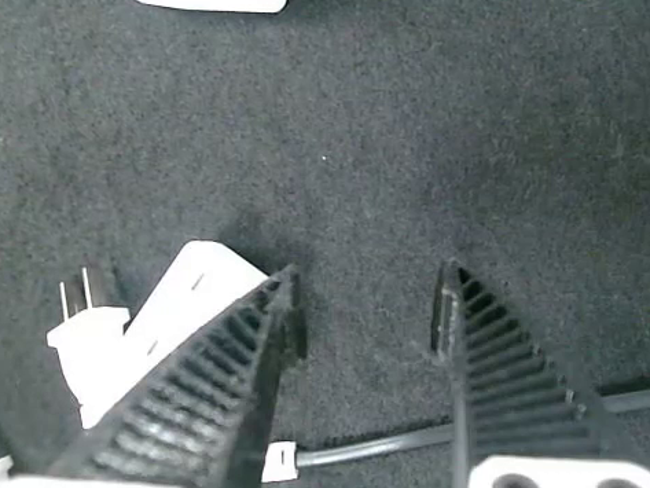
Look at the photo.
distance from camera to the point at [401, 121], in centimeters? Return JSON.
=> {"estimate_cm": 16.8}
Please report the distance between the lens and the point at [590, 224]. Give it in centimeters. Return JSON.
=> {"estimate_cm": 15.6}
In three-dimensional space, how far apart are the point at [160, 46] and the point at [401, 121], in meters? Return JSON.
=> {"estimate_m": 0.078}
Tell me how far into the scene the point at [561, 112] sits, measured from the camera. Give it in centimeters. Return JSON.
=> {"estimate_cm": 15.7}
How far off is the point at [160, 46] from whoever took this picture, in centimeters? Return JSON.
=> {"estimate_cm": 18.8}
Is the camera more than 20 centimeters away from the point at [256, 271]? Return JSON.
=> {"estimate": false}
